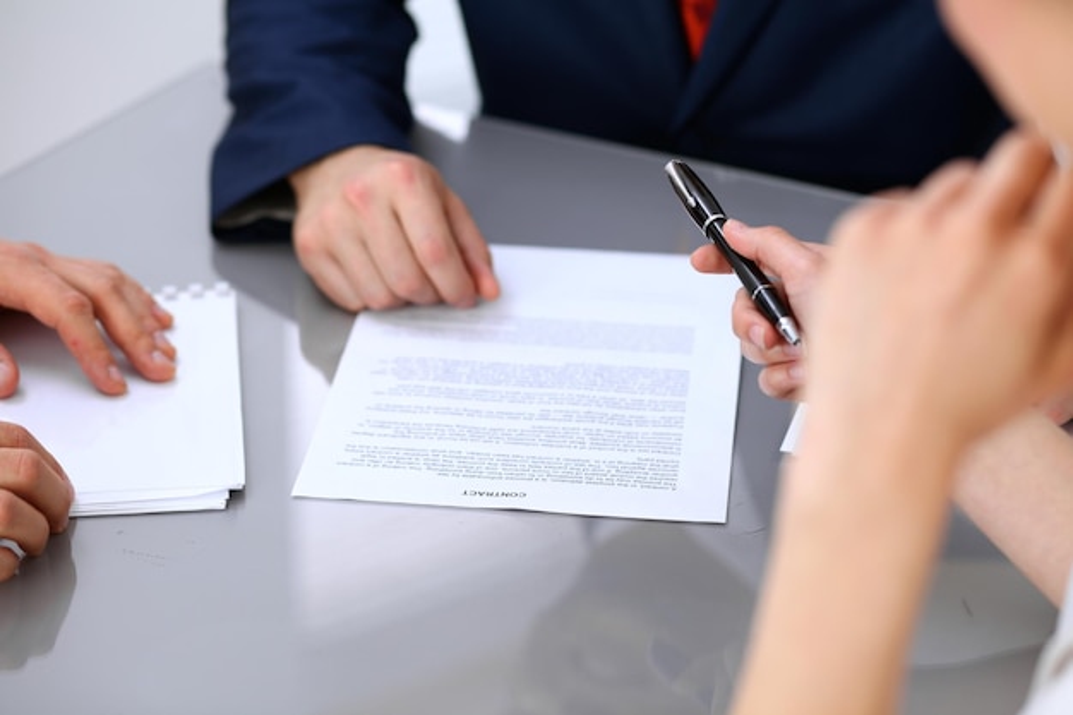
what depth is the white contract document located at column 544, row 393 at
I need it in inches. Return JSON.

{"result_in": 43.4}

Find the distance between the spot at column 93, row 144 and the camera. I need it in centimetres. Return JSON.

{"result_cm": 138.6}

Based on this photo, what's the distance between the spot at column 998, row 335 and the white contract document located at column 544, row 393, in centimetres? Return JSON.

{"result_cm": 39.6}

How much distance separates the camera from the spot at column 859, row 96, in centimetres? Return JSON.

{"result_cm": 139.8}

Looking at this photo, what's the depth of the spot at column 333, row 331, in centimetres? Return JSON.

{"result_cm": 117.5}

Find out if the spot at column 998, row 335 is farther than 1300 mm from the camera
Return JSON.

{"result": false}

